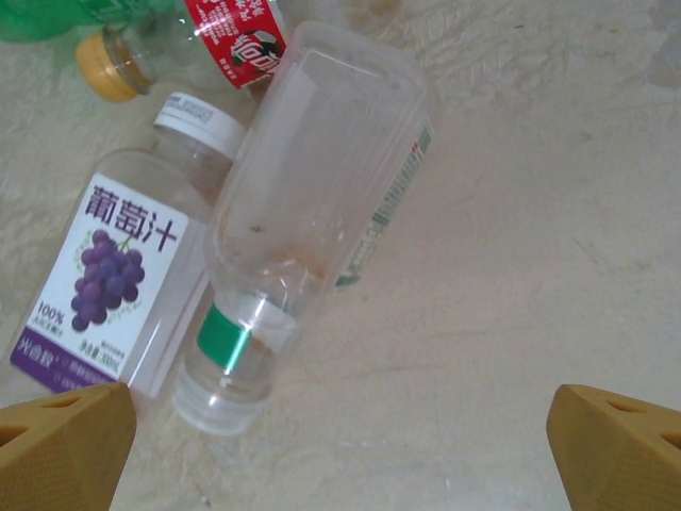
Which vertical line of a 3x3 composition grid lies farther from the green bottle at [27, 20]: left or right?
right

If you stood in front of the camera looking at it, would the green bottle at [27, 20] be on your right?
yes

